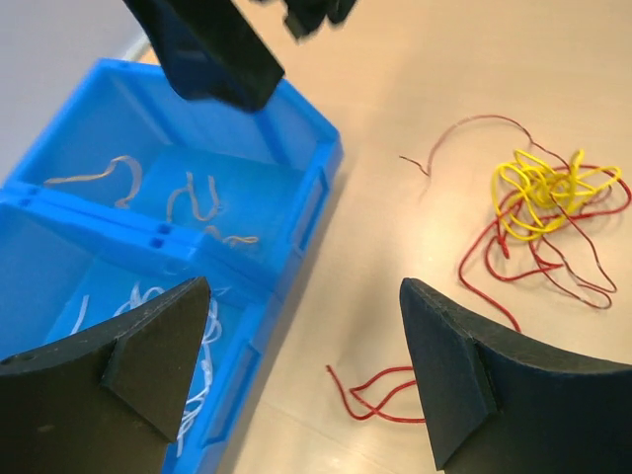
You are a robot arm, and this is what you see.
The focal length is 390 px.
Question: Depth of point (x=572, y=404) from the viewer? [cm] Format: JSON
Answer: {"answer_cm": 5.0}

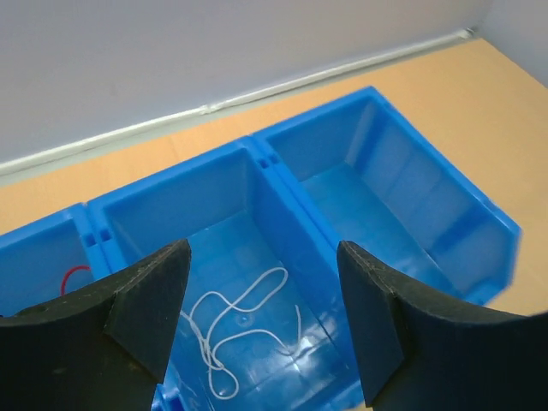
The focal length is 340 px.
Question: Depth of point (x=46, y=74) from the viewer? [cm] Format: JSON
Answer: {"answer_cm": 35.5}

